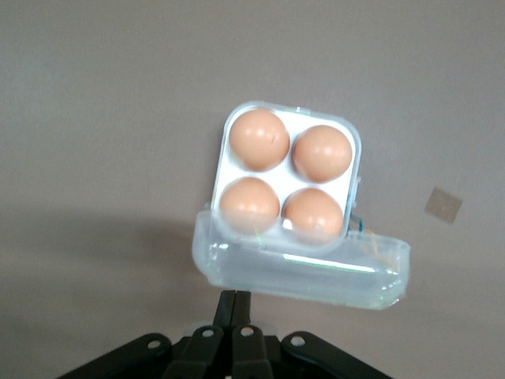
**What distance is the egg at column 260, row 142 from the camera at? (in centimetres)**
Estimated at 19.9 centimetres.

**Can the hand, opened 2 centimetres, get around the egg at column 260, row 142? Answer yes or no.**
no

